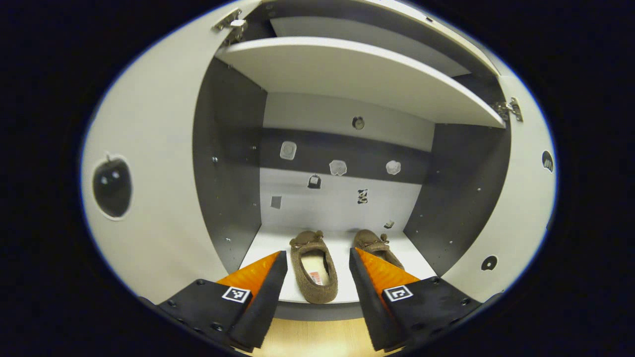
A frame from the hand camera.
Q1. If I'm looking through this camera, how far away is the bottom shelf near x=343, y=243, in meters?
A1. around 0.453 m

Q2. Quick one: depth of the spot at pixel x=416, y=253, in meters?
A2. around 0.383 m

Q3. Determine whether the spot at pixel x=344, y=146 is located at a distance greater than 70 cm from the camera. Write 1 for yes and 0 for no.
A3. 0

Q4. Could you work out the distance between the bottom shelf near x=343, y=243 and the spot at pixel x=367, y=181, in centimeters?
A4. around 22.6 cm

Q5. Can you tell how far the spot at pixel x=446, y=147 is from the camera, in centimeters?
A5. around 33.7 cm

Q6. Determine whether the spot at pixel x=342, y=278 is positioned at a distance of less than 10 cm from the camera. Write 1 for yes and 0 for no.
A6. 0

